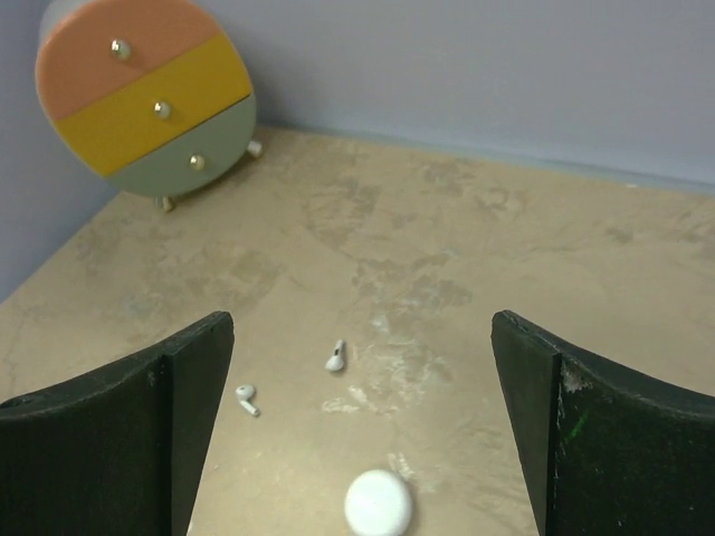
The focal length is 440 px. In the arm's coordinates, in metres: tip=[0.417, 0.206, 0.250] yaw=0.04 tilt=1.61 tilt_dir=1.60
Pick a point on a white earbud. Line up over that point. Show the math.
White earbud: pixel (244, 393)
Where the gripper would land: (451, 495)
Offset right in the picture ≈ -0.178 m
Offset up in the picture ≈ 0.096 m
Picture right, in the arm's axes = (cos(yaw), sin(yaw)) = (cos(0.04), sin(0.04)) = (0.999, 0.040)
Picture up, in the arm's axes = (-sin(yaw), cos(yaw)) = (-0.040, 0.999)
Move = offset right × picture right + offset up × picture up = -0.178 × (0.999, 0.040) + 0.096 × (-0.040, 0.999) = (-0.182, 0.089) m
Goal = tip + move = (0.417, 0.206) + (-0.182, 0.089) = (0.235, 0.295) m
Distance to move = √((-0.182)² + 0.089²) = 0.203 m
Lined up to begin with (within 0.02 m)? 0.203 ≥ 0.02, so no
